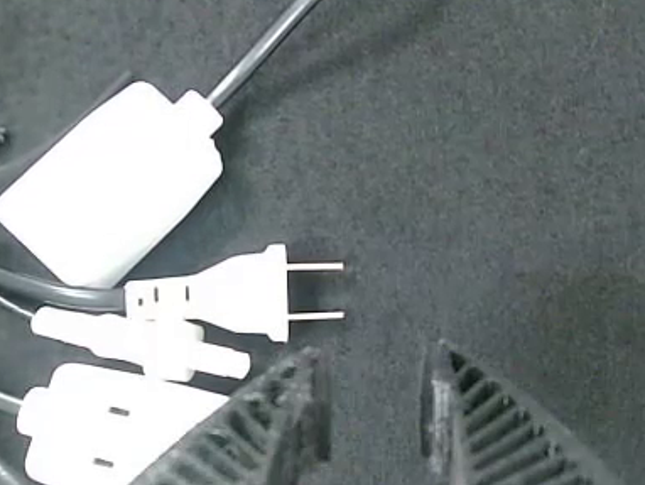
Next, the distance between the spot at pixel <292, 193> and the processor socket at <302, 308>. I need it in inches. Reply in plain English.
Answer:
I can't see the processor socket here.
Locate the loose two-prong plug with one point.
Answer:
<225, 299>
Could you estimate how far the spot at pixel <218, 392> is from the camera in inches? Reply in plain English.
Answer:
Around 7.7 inches.
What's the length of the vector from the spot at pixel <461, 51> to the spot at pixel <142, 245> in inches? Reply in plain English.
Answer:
Roughly 3.9 inches in a straight line.
